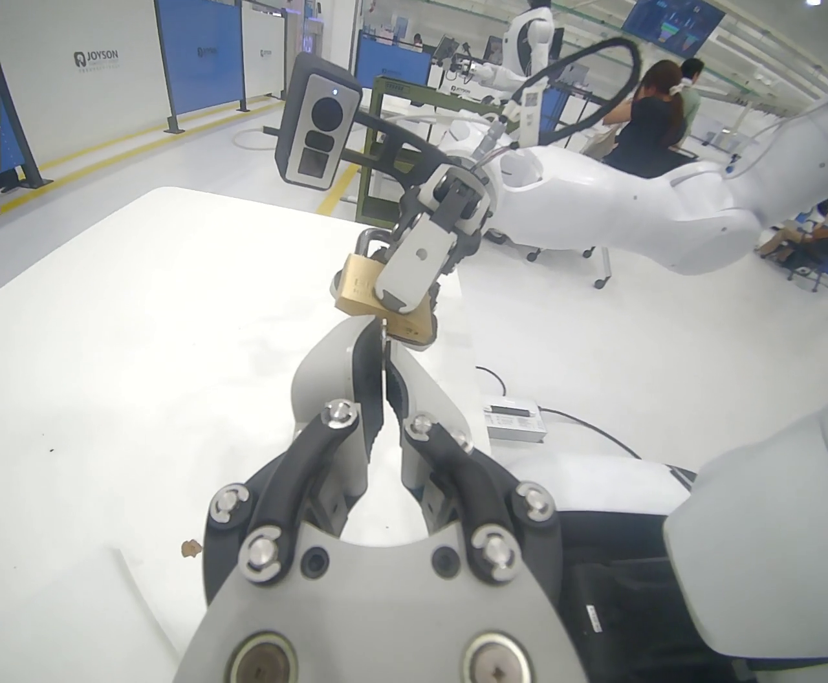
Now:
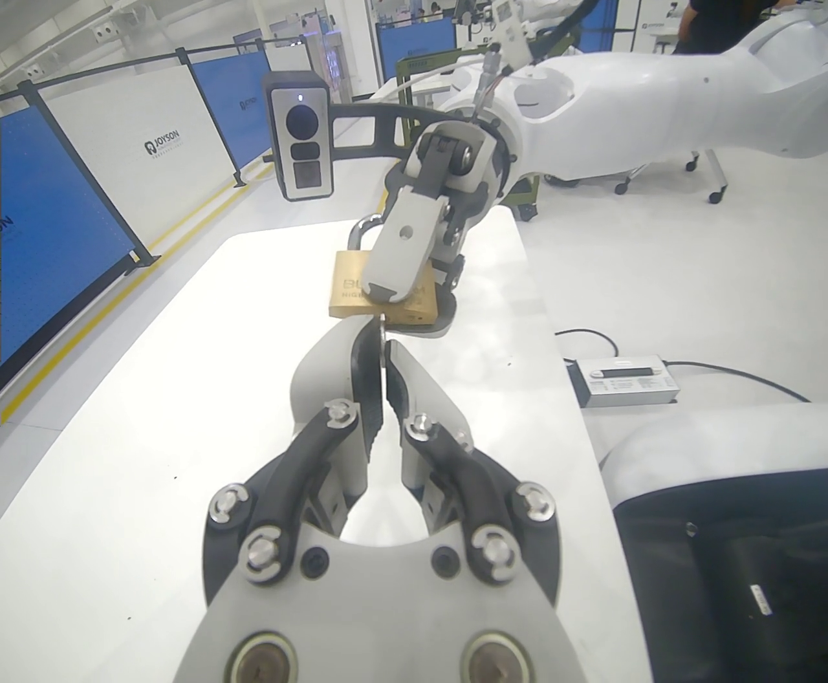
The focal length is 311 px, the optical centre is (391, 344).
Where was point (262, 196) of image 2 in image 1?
[195, 152]
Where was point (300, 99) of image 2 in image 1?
[334, 93]
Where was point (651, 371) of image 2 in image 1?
[528, 413]
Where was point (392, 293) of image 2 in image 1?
[402, 304]
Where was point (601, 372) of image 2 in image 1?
[491, 408]
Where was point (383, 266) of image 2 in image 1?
[397, 277]
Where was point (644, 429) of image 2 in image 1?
[521, 461]
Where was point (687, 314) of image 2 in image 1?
[562, 372]
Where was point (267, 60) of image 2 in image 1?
[241, 19]
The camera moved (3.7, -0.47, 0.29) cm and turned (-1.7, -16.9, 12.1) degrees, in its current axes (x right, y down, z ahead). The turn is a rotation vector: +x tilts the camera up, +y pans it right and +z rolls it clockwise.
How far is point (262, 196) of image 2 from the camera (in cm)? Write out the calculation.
Match in image 1: (195, 152)
Lens distortion: too large to triangulate
Estimated depth ≈ 273.0 cm
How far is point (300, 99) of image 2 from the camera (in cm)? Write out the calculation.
Match in image 1: (334, 93)
Lens distortion: too large to triangulate
Estimated depth ≈ 16.2 cm
